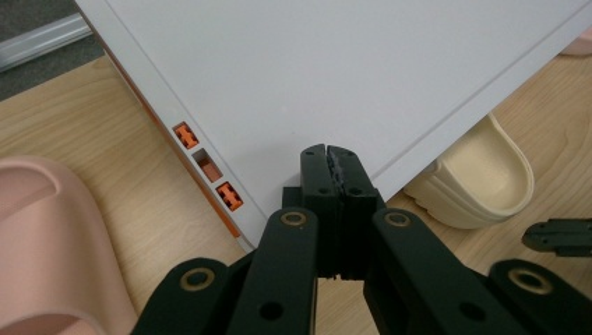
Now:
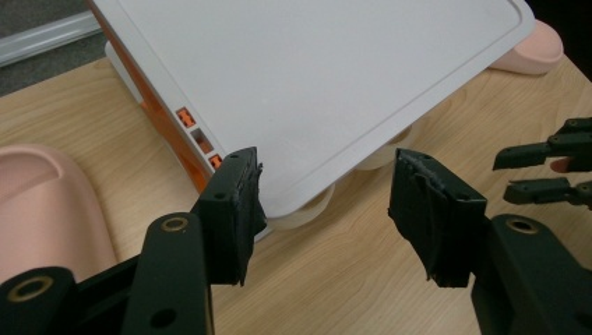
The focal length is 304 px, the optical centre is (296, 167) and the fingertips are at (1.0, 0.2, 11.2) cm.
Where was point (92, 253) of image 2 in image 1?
[95, 272]
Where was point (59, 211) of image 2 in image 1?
[57, 231]
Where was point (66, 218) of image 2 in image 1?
[65, 238]
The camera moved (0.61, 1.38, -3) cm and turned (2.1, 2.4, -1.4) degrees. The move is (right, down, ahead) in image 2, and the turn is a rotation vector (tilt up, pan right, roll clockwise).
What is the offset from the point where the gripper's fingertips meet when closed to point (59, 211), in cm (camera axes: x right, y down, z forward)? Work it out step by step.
Same point in image 1: (57, 231)
Lens distortion: small
Without the rotation = (57, 231) rotated by (-2.1, -2.4, 1.4) degrees = (32, 239)
Shift in y = 239 - 211 = 28 px
Pixels from centre = 239 - 167 = 72 px
Depth = (focal length * move down - pixels from centre * move ahead) / shift = (304 * 1.38 - 72 * (-3)) / 28 = (419.52 - (-216)) / 28 = 635.52 / 28 = 22.7 cm
Right of the camera ~ -17.9 cm
Down from the camera ~ 3.3 cm
Offset = (right, down, depth) - fingertips = (-17.9, 3.3, 22.7) - (1.0, 0.2, 11.2) = (-18.9, 3.1, 11.5) cm
If I closed now, would that point be between the fingertips? no
